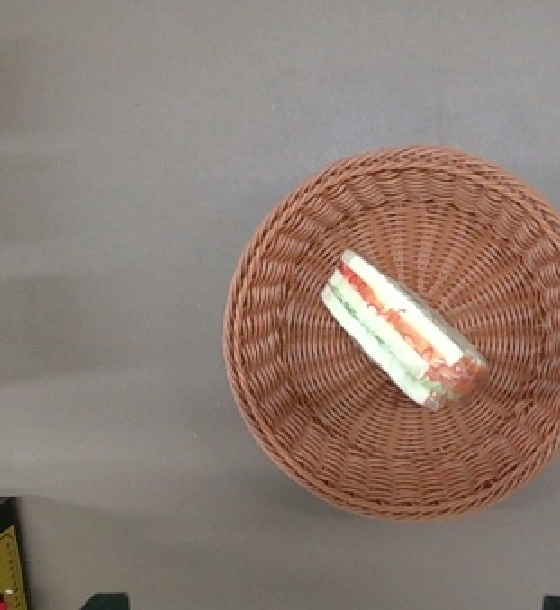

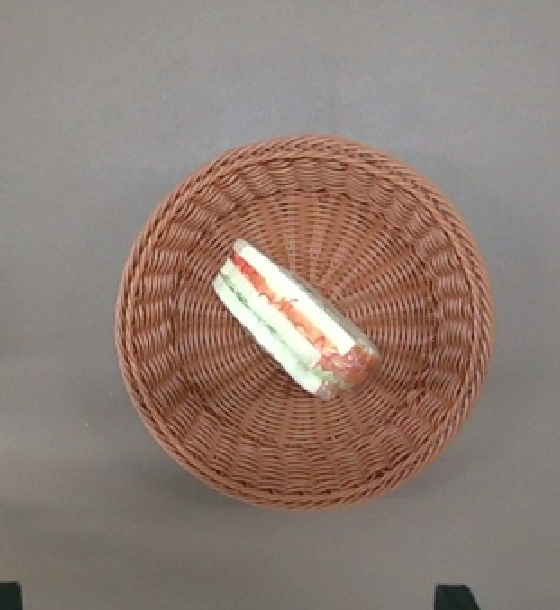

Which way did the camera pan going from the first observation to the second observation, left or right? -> right
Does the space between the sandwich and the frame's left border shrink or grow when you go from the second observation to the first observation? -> grow
